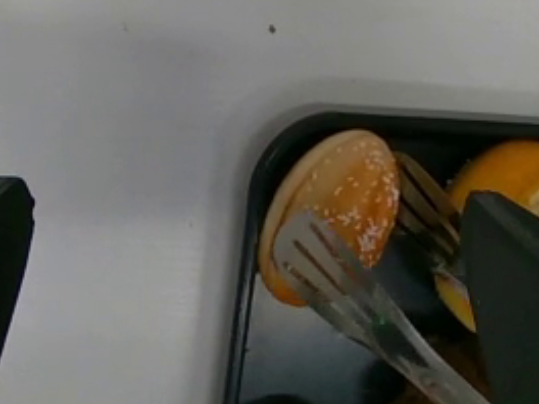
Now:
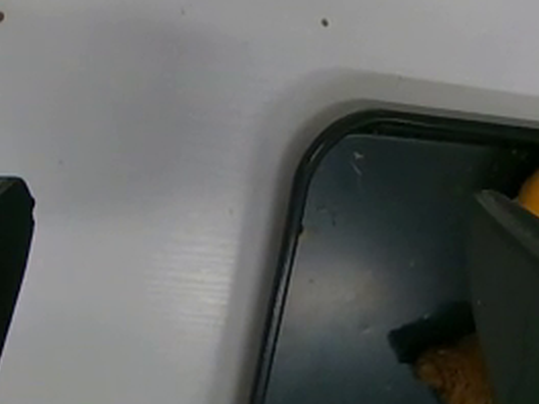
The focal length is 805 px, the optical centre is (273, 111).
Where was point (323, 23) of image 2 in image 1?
[271, 29]
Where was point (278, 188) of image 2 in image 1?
[238, 197]
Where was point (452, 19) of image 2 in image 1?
[402, 17]
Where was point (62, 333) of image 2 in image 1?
[28, 355]
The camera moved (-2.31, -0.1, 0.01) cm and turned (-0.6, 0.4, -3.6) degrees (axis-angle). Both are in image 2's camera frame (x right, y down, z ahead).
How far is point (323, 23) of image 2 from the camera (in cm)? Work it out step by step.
Same point in image 1: (271, 29)
Lens distortion: small
Corrected for the turn = (271, 29) rotated by (0.6, -0.4, 3.6) degrees = (271, 20)
Parallax in x = 271 - 323 = -52 px
Pixels from centre = 271 - 273 = -2 px
Depth = (focal length * move right - pixels from centre * move ahead) / parallax = (805 * (-2.31) - (-2) * 0.01) / (-52) = (-1859.55 - (-0.02)) / (-52) = -1859.53 / (-52) = 35.8 cm
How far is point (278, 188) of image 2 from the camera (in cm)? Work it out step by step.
Same point in image 1: (238, 197)
Lens distortion: small
Corrected for the turn = (238, 197) rotated by (0.6, -0.4, 3.6) degrees = (227, 186)
Parallax in x = 227 - 278 = -51 px
Pixels from centre = 227 - 273 = -46 px
Depth = (focal length * move right - pixels from centre * move ahead) / parallax = (805 * (-2.31) - (-46) * 0.01) / (-51) = (-1859.55 - (-0.46)) / (-51) = -1859.09 / (-51) = 36.5 cm
